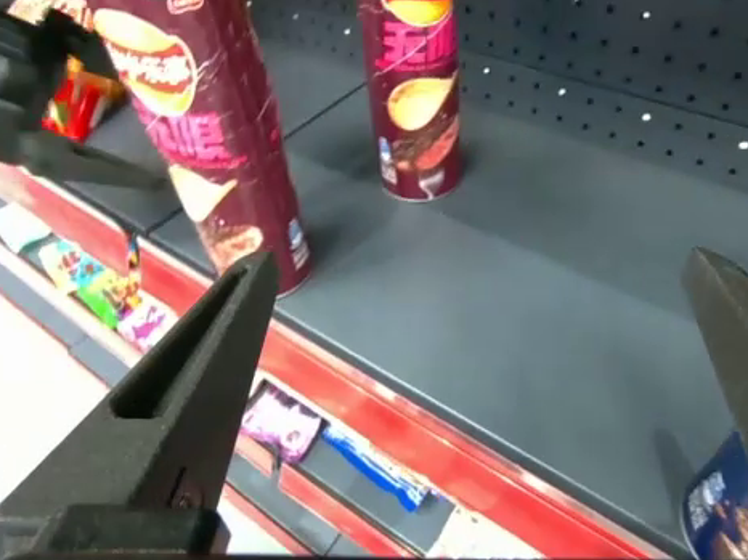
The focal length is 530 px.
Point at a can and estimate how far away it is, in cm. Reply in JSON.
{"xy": [410, 24], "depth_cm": 31.4}
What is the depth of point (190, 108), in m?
0.246
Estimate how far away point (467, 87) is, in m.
0.505
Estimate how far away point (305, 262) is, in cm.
35.7
